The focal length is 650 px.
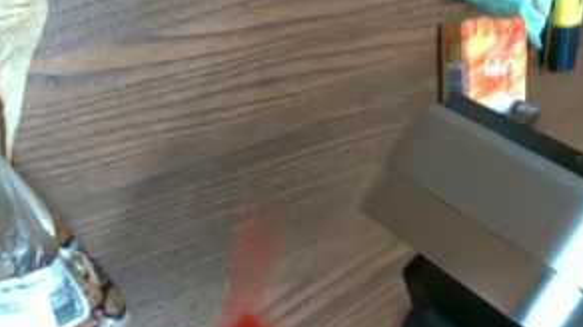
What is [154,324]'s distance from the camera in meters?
0.35

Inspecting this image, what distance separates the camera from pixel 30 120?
12.01 inches

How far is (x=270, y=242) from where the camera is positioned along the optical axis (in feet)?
1.25

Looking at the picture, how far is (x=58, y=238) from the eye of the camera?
298mm

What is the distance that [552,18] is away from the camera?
462 mm

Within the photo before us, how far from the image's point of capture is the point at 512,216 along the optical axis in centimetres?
10.9

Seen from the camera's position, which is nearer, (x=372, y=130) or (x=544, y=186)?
(x=544, y=186)

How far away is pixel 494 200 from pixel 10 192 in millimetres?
229

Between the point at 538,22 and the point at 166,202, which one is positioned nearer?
the point at 166,202

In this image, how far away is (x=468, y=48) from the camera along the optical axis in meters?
0.42

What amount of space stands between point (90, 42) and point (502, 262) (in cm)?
25.7

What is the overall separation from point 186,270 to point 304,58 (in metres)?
0.14

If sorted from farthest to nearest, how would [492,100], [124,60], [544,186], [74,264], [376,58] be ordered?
[492,100] > [376,58] > [124,60] > [74,264] > [544,186]

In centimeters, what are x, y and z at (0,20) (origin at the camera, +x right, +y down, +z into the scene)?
(-12.4, -6.1, 26.9)

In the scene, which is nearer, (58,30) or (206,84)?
(58,30)

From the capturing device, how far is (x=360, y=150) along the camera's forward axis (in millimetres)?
406

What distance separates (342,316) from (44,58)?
23.7 centimetres

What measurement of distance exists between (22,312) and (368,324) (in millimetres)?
225

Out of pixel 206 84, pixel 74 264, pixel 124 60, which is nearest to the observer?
pixel 74 264

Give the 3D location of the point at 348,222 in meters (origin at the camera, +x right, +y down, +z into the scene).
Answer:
(0.035, 0.037, 0.408)

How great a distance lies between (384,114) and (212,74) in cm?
12.0

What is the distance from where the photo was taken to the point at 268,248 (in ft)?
1.25

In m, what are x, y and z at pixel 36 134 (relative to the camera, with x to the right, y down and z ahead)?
(-0.123, -0.014, 0.307)
